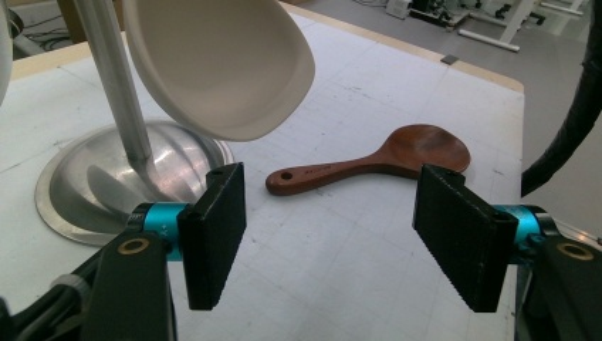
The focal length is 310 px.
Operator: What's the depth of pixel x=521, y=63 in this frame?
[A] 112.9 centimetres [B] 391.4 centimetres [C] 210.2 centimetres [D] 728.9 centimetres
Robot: C
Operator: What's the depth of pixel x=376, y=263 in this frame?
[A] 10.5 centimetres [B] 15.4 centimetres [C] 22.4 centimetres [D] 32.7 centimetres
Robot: C
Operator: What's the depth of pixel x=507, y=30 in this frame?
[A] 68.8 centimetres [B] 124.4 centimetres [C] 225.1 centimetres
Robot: C
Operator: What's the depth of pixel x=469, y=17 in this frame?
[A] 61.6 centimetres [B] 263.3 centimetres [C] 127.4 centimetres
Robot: B
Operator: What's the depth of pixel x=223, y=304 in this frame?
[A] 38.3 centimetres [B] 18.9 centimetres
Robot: B
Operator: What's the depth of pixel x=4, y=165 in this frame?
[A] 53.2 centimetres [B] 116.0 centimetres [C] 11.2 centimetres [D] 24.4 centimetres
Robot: D
